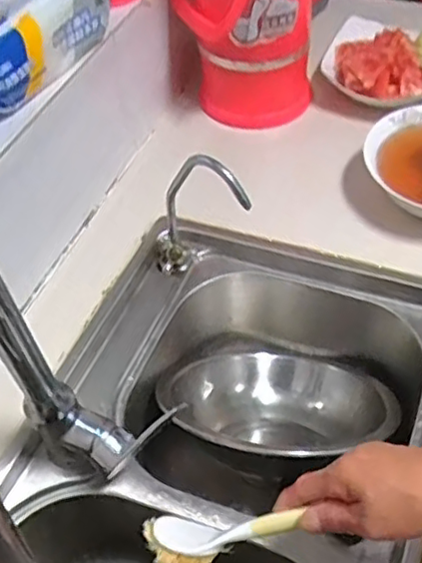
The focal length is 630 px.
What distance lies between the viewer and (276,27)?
0.836 meters

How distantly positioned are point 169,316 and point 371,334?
255 millimetres

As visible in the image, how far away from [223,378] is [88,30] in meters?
0.423

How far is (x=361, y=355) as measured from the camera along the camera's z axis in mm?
790

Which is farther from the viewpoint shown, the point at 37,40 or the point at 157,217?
the point at 157,217

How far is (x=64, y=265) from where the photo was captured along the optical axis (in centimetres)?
75.8

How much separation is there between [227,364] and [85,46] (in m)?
0.398

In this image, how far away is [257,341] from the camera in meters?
0.838

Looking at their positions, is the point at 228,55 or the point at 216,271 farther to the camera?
the point at 228,55

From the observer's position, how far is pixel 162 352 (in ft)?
2.481

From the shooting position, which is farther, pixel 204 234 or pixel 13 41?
pixel 204 234

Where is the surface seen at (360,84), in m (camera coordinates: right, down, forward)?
(0.210, -0.268, 0.902)

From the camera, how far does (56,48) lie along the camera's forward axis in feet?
2.357

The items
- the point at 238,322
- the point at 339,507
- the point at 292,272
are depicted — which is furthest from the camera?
the point at 238,322

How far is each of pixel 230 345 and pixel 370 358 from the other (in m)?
0.183

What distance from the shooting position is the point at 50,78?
0.722 meters

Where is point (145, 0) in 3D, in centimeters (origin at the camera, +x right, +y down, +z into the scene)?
(-7.9, -34.5, 85.0)

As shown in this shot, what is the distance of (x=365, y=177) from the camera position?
2.530ft

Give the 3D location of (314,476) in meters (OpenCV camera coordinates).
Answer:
(0.075, 0.141, 0.437)

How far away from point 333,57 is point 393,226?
1.050ft

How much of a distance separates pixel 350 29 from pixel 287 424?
59.3 cm

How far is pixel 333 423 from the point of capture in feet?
2.456

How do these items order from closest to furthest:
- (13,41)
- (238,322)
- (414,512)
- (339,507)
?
(414,512)
(339,507)
(13,41)
(238,322)
